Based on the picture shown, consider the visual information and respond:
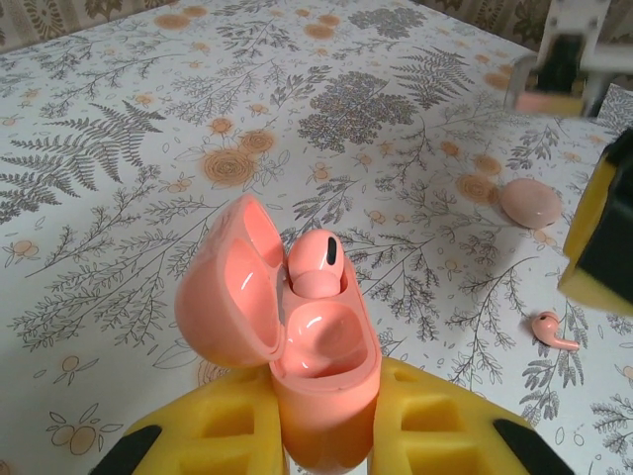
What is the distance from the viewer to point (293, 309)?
3.22 inches

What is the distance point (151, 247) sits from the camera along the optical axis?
0.866 ft

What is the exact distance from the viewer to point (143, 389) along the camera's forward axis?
0.682 feet

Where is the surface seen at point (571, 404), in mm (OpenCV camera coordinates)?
(155, 102, 235)

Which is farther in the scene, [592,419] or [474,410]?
[592,419]

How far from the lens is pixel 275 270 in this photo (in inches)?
3.62

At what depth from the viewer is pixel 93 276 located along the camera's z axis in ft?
0.804

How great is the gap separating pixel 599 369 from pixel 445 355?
106 millimetres

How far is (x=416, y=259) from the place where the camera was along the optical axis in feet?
0.947

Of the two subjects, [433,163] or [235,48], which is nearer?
[433,163]

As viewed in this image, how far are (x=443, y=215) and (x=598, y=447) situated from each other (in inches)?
7.16

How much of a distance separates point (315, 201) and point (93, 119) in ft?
0.694

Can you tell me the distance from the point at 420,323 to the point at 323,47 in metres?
0.369

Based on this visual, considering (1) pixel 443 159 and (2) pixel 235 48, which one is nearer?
(1) pixel 443 159

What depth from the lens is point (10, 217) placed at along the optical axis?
26.4cm

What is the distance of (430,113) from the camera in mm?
414

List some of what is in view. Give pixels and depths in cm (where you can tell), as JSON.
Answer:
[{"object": "coral-pink charging case", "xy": [323, 371]}, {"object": "loose earbud", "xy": [554, 330], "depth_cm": 25.3}, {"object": "round pale-pink disc", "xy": [531, 203], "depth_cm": 31.8}]

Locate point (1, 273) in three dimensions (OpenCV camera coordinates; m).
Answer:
(-0.198, 0.022, 0.238)
